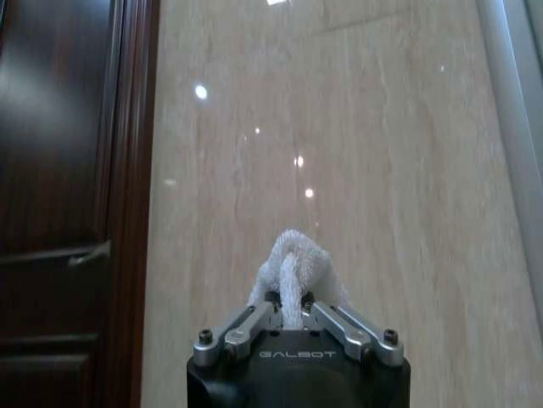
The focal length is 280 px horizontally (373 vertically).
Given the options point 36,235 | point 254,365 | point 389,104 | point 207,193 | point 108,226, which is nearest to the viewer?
point 254,365

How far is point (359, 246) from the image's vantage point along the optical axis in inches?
17.35

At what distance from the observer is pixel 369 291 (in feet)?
1.394

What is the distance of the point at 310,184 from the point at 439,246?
0.697 ft

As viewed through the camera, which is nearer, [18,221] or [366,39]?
[366,39]

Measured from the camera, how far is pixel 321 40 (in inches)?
20.49

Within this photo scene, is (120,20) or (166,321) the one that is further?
(120,20)

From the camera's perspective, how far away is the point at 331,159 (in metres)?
0.478

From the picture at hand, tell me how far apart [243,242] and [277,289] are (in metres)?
0.291

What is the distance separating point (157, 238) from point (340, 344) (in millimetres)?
473

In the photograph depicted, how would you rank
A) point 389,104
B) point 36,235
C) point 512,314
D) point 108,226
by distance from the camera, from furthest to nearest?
point 36,235 → point 108,226 → point 389,104 → point 512,314

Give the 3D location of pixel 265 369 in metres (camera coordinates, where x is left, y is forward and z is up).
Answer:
(0.004, 0.120, -0.053)

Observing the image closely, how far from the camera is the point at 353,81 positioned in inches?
19.37

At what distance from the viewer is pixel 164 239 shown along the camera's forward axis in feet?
1.729

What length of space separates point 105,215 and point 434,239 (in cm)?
63.4

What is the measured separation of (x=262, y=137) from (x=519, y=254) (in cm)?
42.0

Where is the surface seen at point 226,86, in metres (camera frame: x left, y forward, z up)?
(0.095, 0.551, 0.183)

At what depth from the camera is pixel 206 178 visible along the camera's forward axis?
20.72 inches

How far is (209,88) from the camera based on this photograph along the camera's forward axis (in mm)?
559

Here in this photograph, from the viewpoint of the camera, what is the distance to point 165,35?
613 millimetres

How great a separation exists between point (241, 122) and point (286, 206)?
0.512 feet

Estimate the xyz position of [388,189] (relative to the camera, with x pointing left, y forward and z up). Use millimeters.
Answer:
(-186, 446, 22)
